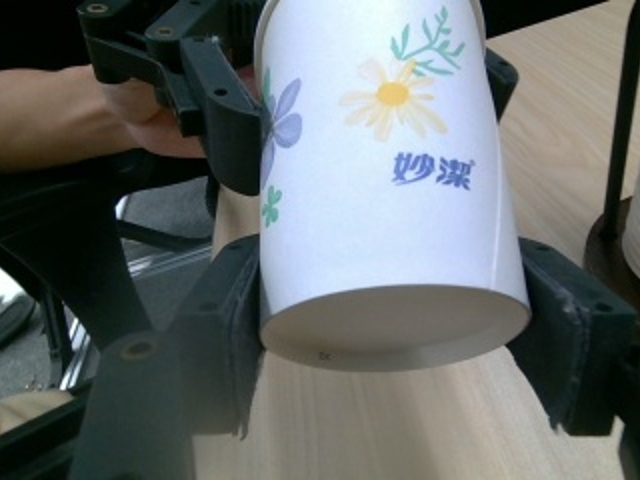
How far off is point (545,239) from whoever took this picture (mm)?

233 mm.

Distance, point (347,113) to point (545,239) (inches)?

8.1 in.

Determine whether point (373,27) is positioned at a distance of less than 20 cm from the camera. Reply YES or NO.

YES.

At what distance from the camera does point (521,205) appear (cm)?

25.7 cm.

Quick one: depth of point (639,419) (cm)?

6.2 cm.

